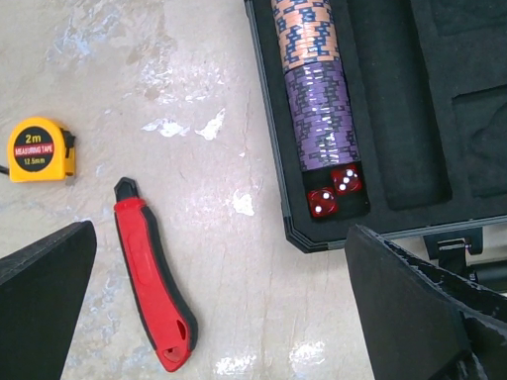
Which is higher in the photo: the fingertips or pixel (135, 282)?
In the photo, the fingertips appear higher than pixel (135, 282).
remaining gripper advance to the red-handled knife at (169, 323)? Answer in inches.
I'd say 2.0 in.
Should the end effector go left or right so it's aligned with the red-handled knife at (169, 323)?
It's left for the red-handled knife at (169, 323).
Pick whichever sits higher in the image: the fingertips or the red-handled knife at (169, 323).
In the image, the fingertips appear higher than the red-handled knife at (169, 323).
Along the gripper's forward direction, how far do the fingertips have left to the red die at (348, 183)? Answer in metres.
I'd say 0.103 m.
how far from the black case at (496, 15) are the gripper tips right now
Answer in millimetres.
roughly 265 mm
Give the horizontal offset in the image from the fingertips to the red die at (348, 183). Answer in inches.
3.2 in to the right.
